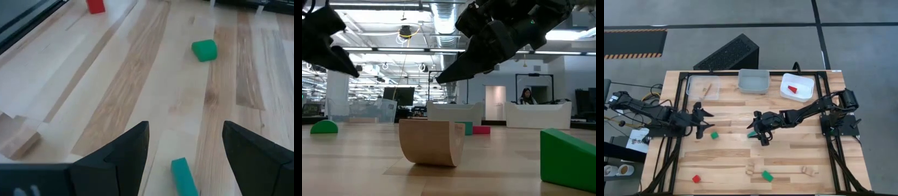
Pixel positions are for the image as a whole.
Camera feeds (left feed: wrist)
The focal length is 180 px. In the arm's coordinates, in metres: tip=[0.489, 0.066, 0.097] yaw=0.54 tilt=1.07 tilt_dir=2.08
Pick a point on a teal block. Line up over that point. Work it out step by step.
Teal block: at (183, 174)
Where the gripper would land: (177, 168)
Gap right in the picture ≈ 0.006 m
Gap up in the picture ≈ -0.006 m
Picture right, in the arm's axes = (cos(yaw), sin(yaw)) = (cos(0.54), sin(0.54)) = (0.858, 0.514)
Picture up, in the arm's axes = (-sin(yaw), cos(yaw)) = (-0.514, 0.858)
Move = gap right × picture right + gap up × picture up = 0.006 × (0.858, 0.514) + (-0.006) × (-0.514, 0.858) = (0.008, -0.002) m
Goal = tip + move = (0.489, 0.066) + (0.008, -0.002) = (0.497, 0.064) m
Length of the move = √(0.008² + (-0.002)²) = 0.008 m
Already lined up (within 0.02 m)? 0.008 < 0.02, so yes
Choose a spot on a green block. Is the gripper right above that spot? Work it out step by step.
Green block: at (204, 49)
Where the gripper would land: (177, 168)
Gap right in the picture ≈ 0.048 m
Gap up in the picture ≈ 0.188 m
Picture right, in the arm's axes = (cos(yaw), sin(yaw)) = (cos(0.54), sin(0.54)) = (0.858, 0.514)
Picture up, in the arm's axes = (-sin(yaw), cos(yaw)) = (-0.514, 0.858)
Move = gap right × picture right + gap up × picture up = 0.048 × (0.858, 0.514) + 0.188 × (-0.514, 0.858) = (-0.055, 0.186) m
Goal = tip + move = (0.489, 0.066) + (-0.055, 0.186) = (0.434, 0.252) m
Length of the move = √((-0.055)² + 0.186²) = 0.194 m
Lined up (within 0.02 m)? 0.194 ≥ 0.02, so no
